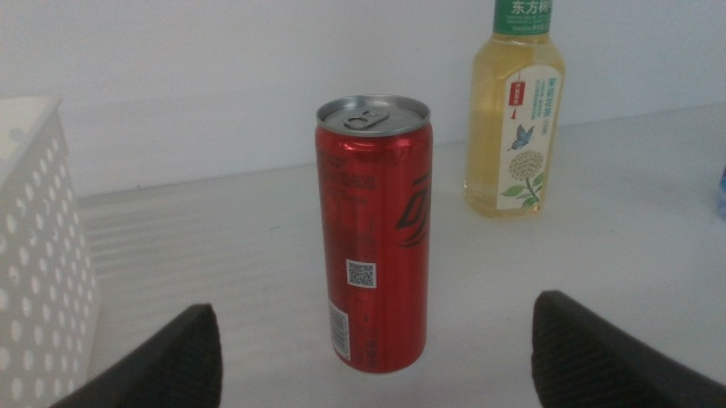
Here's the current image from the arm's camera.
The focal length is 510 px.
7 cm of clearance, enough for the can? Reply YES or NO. YES.
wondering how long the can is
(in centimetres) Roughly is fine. About 15 cm.
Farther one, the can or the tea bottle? The tea bottle.
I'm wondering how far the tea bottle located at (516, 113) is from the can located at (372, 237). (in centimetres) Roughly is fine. About 21 cm.
